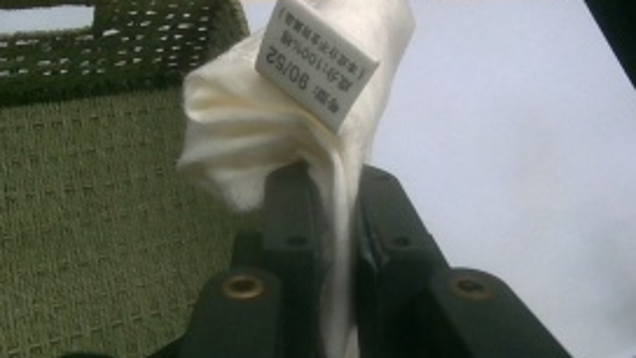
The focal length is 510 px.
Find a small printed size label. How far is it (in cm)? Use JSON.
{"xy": [309, 62], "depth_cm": 9.3}
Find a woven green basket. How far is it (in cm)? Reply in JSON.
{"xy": [3, 239], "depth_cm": 33.0}
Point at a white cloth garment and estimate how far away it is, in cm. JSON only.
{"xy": [251, 134], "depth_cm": 10.6}
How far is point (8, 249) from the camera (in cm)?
33.0
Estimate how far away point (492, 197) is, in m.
0.494
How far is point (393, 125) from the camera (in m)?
0.487
